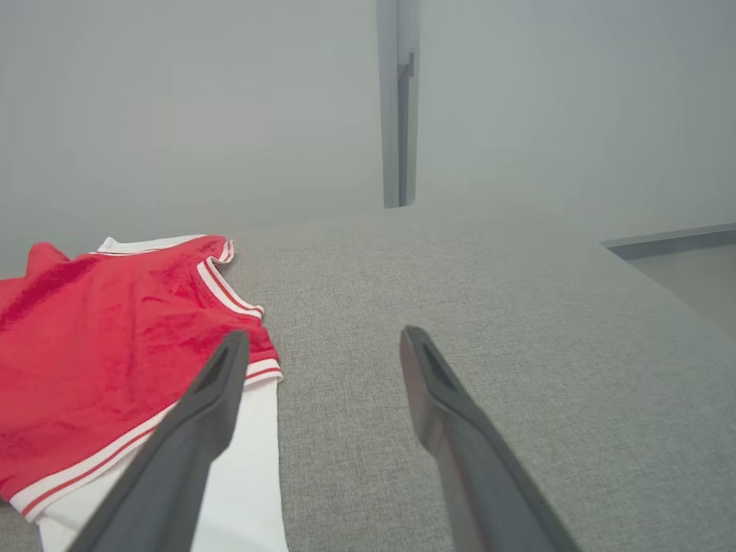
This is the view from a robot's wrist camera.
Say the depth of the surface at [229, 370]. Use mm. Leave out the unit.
88
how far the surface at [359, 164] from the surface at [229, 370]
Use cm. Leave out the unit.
68.6
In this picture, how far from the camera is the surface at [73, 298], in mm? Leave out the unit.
326
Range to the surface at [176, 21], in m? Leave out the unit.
0.530
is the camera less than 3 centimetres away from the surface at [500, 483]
Nope
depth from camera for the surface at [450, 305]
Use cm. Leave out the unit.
31.2
